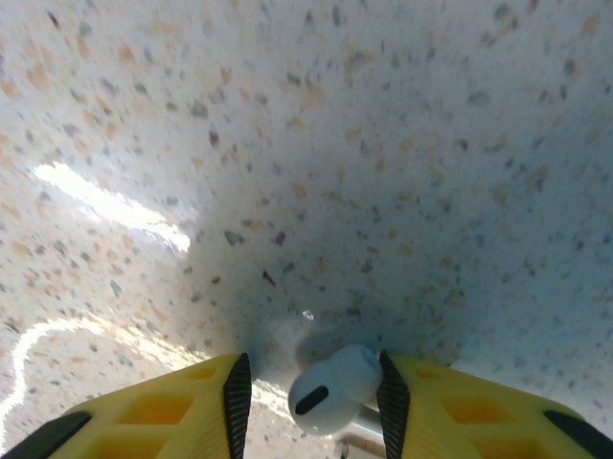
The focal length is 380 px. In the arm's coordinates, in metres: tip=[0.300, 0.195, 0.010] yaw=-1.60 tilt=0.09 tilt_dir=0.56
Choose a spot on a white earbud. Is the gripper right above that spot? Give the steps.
White earbud: at (327, 397)
Going straight down, the gripper lands at: (313, 372)
Gap right in the image ≈ 0.004 m
Gap up in the image ≈ 0.003 m
Image right, in the arm's axes = (cos(yaw), sin(yaw)) = (cos(-1.60), sin(-1.60)) = (-0.029, -1.000)
Image up, in the arm's axes = (-sin(yaw), cos(yaw)) = (1.000, -0.029)
Move = gap right * image right + gap up * image up = 0.004 * (-0.029, -1.000) + 0.003 * (1.000, -0.029) = (0.003, -0.004) m
Goal = tip + move = (0.300, 0.195) + (0.003, -0.004) = (0.303, 0.191) m
Length of the move = sqrt(0.003^2 + (-0.004)^2) = 0.005 m
Lined up (within 0.02 m)? 0.005 < 0.02, so yes
